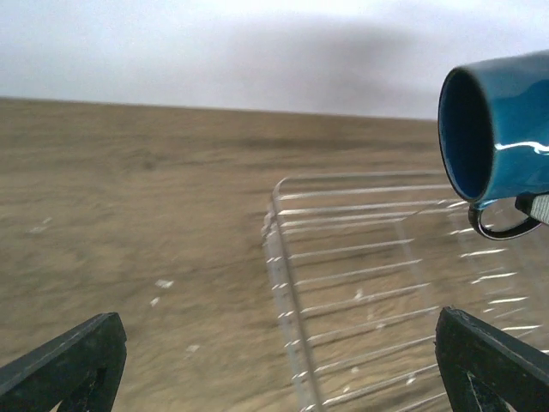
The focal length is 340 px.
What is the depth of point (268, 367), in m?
0.348
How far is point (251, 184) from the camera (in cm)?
43.8
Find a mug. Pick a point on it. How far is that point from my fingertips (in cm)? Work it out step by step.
Where the fingertips would meet: at (280, 331), depth: about 9.5 cm
Mug: at (494, 100), depth: about 17.6 cm
Forward = object depth - fingertip depth = 17.6 - 9.5 = 8.1 cm
Right of the fingertips: about 11.4 cm
Down from the fingertips: about -9.2 cm
Straight-line distance = sqrt(forward^2 + right^2 + down^2) = sqrt(8.1^2 + 11.4^2 + (-9.2)^2) = 16.7 cm
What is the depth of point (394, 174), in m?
0.536
